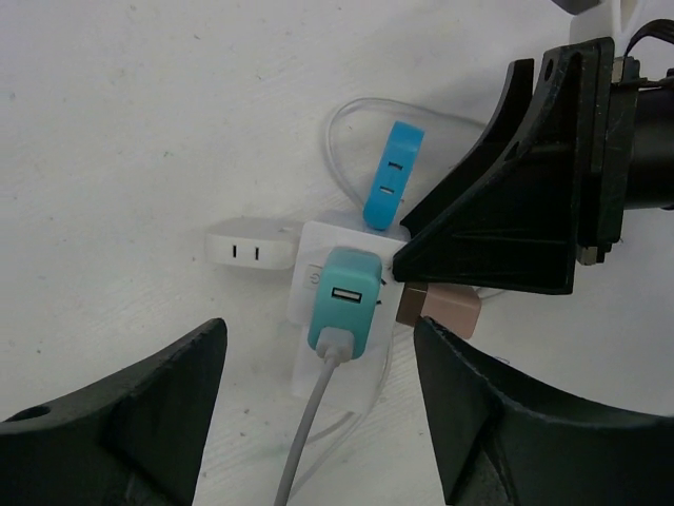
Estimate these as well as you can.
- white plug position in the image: 250,244
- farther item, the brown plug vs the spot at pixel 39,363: spot at pixel 39,363
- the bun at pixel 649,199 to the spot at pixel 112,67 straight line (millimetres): Not in the image
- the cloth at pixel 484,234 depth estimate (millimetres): Not in this picture
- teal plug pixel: 345,300
